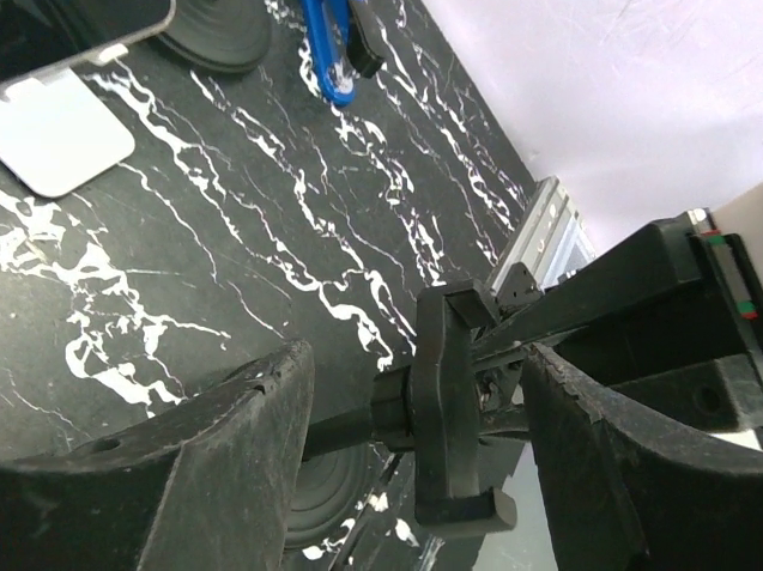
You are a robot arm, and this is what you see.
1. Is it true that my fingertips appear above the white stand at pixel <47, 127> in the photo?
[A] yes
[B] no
[B]
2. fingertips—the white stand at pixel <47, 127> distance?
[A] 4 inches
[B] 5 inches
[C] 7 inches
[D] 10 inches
[D]
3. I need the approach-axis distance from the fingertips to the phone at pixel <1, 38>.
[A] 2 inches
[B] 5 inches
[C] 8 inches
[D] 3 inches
[B]
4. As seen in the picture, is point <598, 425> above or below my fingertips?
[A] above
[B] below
[B]
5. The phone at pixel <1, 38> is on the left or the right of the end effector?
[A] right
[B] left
[B]
